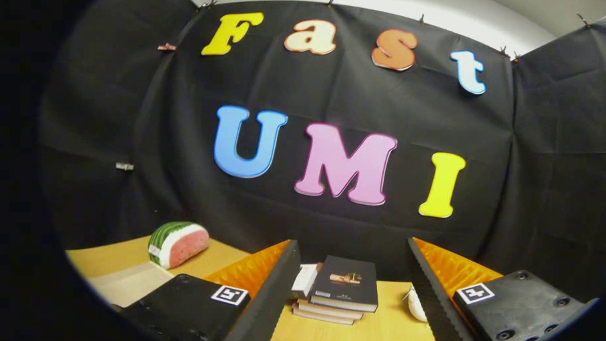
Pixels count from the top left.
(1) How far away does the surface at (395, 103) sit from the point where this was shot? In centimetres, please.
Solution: Approximately 78.4 cm.
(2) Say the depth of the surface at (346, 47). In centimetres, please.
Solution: Approximately 80.5 cm.
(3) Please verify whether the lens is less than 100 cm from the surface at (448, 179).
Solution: Yes.
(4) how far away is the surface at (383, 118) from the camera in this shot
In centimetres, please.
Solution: Approximately 79.1 cm.
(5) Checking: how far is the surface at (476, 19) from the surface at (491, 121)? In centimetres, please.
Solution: Approximately 89.5 cm.
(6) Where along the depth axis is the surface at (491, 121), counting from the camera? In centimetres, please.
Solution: Approximately 70.5 cm.
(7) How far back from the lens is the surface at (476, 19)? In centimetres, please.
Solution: Approximately 71.8 cm.
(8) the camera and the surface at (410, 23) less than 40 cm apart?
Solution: No.
